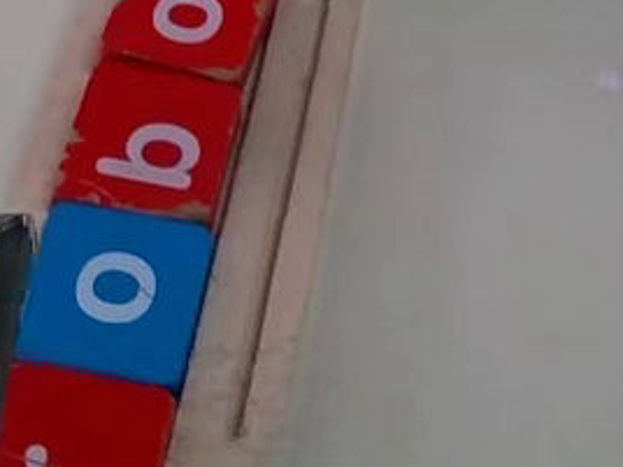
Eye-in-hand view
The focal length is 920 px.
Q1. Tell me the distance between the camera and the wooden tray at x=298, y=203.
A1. 0.181m.

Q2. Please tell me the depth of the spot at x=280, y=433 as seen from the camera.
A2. 0.165m.

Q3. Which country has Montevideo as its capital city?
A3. Uruguay

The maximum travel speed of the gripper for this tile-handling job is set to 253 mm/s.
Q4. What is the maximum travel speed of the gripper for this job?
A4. The maximum travel speed of the gripper is 253 mm/s.

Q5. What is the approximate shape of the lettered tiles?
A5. Roughly square

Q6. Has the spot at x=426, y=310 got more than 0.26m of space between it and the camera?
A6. No.

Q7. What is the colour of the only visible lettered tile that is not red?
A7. Blue

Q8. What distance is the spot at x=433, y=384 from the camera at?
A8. 0.171m.

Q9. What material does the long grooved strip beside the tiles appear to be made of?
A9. Wood

